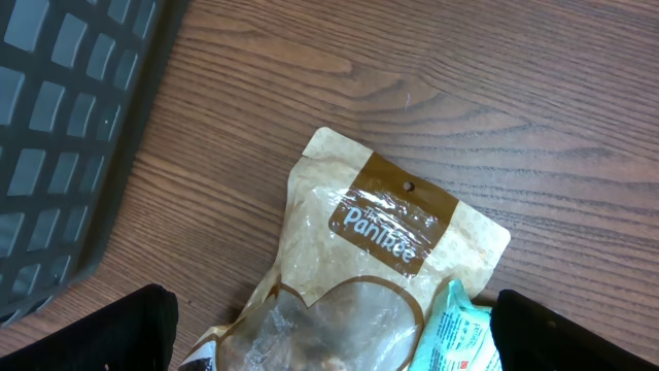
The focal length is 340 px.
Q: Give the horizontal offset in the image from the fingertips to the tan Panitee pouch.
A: 3.6 centimeters to the right.
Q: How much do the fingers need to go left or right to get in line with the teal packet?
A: 7.8 centimeters to the right.
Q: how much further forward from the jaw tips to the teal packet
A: 7.0 centimeters.
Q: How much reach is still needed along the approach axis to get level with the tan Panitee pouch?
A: 11.4 centimeters.
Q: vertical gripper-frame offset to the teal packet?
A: 10.7 centimeters down.
